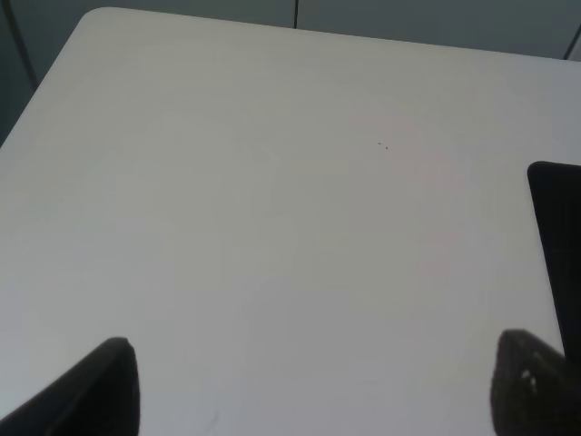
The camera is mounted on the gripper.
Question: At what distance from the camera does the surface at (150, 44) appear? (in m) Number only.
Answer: 0.594

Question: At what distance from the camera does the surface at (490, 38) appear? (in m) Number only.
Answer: 0.684

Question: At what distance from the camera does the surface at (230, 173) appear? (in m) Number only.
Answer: 0.493

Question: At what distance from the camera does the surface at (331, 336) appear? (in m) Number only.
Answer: 0.404

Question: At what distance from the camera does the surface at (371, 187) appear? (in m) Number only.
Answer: 0.499

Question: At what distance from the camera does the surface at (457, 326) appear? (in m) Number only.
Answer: 0.418

